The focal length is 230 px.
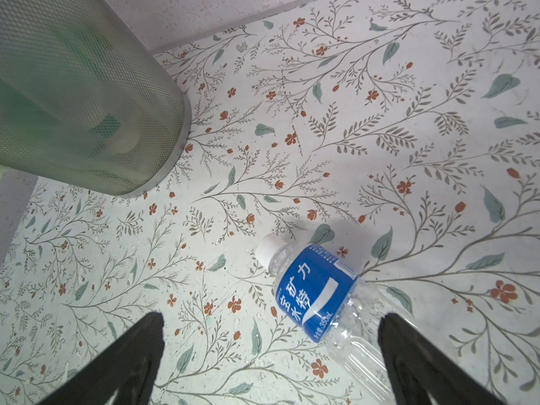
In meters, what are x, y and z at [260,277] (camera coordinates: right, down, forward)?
(-0.011, 0.080, 0.263)

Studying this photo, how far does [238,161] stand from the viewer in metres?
0.32

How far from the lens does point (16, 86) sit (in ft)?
0.68

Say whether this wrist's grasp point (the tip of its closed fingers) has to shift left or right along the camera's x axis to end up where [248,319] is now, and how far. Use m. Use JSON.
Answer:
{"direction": "left", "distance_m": 0.025}

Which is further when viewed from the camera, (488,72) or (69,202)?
(69,202)

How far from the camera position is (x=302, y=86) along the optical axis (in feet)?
1.04

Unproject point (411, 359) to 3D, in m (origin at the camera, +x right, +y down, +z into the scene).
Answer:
(0.048, 0.049, 0.076)

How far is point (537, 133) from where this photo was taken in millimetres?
200

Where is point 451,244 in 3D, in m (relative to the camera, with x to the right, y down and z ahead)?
(0.163, 0.035, 0.202)

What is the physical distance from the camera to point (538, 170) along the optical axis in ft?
0.63

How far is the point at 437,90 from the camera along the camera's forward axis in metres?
0.24

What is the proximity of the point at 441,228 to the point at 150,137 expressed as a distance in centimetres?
36.8

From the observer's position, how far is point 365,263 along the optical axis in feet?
0.74

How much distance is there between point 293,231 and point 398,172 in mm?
126

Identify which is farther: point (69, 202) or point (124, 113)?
point (69, 202)

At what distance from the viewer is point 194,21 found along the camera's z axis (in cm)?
46.7

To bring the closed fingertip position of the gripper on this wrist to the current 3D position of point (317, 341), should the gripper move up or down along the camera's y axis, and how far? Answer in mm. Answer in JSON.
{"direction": "down", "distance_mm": 52}

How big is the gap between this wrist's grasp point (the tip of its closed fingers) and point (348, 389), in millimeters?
165

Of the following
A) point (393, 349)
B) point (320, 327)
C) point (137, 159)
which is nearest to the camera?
point (393, 349)

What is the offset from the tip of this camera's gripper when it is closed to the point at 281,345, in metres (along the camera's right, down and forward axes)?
(0.010, 0.087, 0.137)

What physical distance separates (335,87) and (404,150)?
120 mm

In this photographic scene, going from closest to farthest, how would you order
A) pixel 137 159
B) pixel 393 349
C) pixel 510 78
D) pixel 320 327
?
1. pixel 393 349
2. pixel 320 327
3. pixel 510 78
4. pixel 137 159

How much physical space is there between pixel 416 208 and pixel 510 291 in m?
0.09

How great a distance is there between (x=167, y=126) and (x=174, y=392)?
32.1 centimetres

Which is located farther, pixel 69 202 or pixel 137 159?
pixel 69 202

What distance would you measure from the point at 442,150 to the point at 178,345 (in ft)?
1.18

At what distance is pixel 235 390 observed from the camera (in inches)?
9.40
